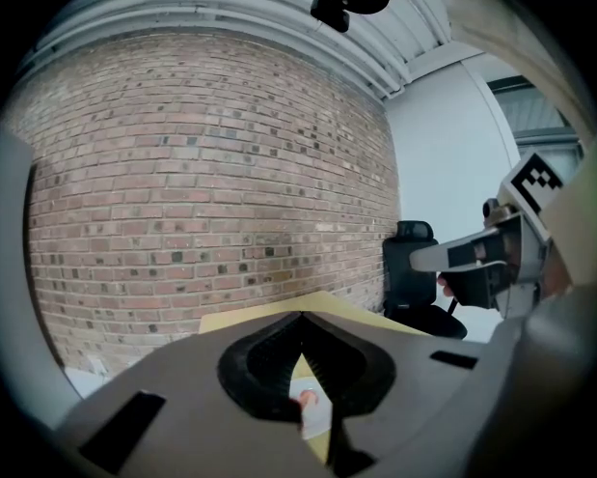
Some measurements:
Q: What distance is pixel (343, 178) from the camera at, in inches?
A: 34.2
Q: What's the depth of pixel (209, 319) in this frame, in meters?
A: 0.480
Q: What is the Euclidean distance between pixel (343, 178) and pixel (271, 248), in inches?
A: 25.0
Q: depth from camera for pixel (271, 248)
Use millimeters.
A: 654
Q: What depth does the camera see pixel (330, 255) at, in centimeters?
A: 82.6
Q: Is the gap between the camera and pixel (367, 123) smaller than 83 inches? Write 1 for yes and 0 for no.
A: 1
